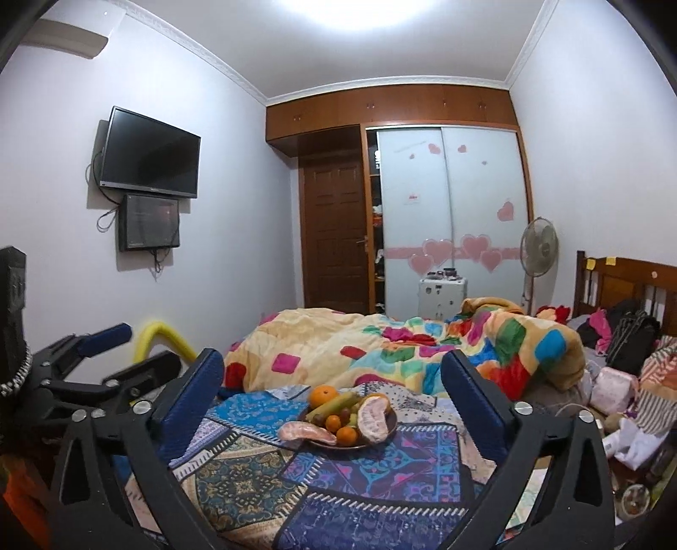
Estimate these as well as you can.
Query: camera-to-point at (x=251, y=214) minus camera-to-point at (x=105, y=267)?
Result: 4.4 feet
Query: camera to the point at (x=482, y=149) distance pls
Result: 6.1 feet
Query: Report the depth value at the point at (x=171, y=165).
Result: 4.0 feet
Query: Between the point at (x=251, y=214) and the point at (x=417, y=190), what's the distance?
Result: 5.0 feet
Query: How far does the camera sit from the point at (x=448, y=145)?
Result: 6.4 feet
